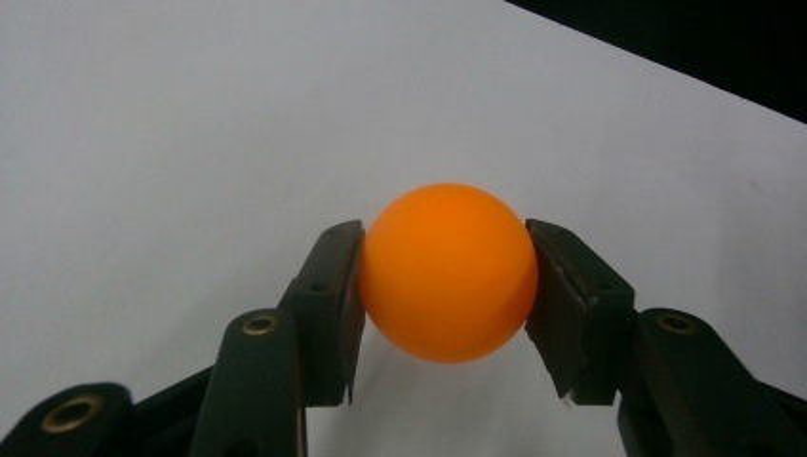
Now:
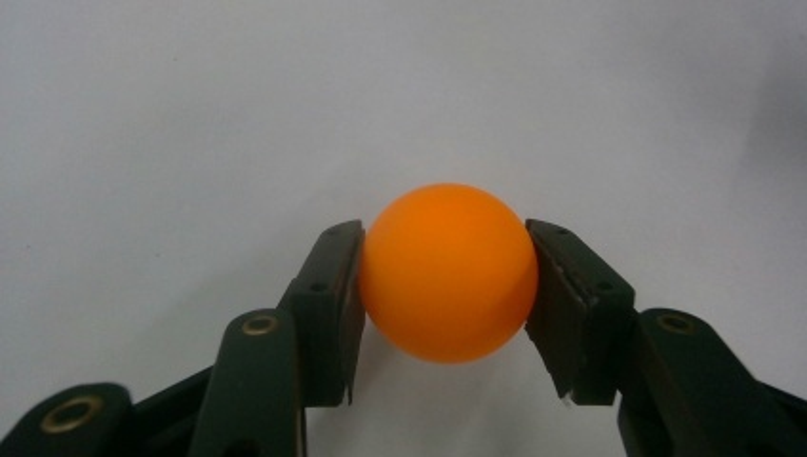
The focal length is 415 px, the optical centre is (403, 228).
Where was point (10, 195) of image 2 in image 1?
out of view
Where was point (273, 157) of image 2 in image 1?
out of view
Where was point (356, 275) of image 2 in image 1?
on the gripper
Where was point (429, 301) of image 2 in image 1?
moved
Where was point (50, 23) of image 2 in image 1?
out of view
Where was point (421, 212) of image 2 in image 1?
moved
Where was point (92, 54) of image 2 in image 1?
out of view
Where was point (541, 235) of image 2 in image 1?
on the gripper
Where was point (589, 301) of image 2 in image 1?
on the gripper
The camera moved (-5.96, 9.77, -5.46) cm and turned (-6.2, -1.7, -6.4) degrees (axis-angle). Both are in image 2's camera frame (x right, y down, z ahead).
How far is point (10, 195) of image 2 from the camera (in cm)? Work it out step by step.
Same point in image 1: out of view, so can't triangulate
Depth by eye ≈ 13.0 cm
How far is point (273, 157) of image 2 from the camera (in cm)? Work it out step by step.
Same point in image 1: out of view, so can't triangulate
Depth by eye ≈ 15.5 cm
